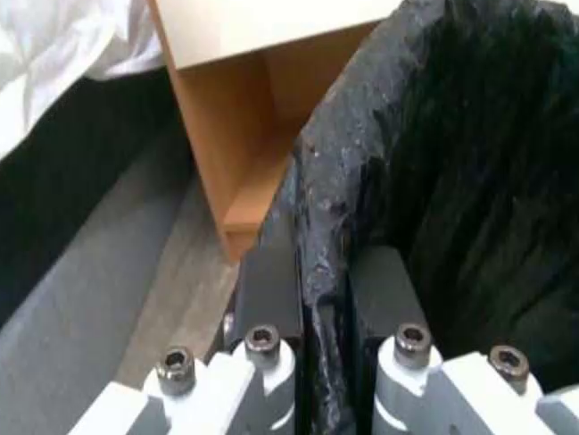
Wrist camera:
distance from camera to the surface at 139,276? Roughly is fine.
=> about 0.75 m
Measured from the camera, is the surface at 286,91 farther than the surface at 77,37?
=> yes
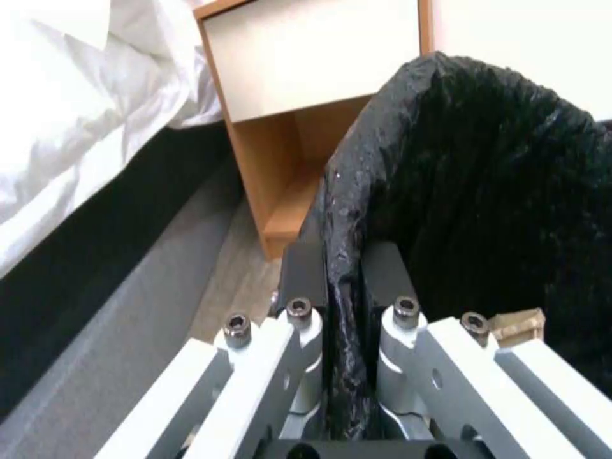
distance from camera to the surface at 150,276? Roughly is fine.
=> about 0.58 m
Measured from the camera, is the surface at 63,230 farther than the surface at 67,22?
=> yes
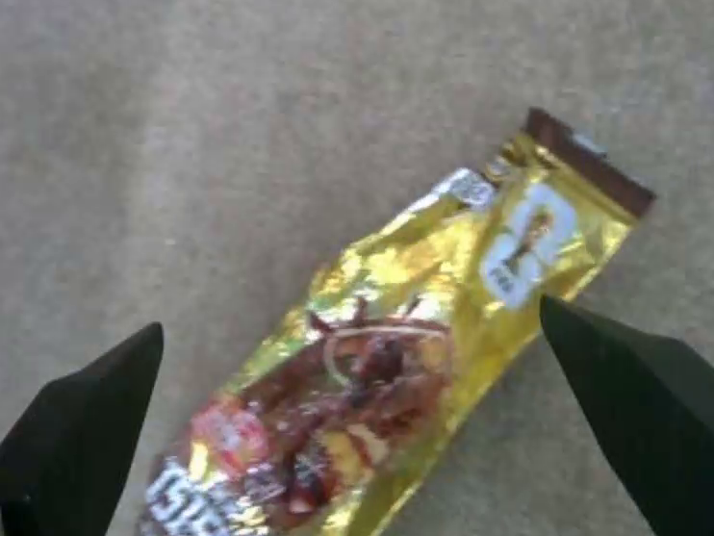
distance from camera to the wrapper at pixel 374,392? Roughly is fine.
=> about 0.17 m
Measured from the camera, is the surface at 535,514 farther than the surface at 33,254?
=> no
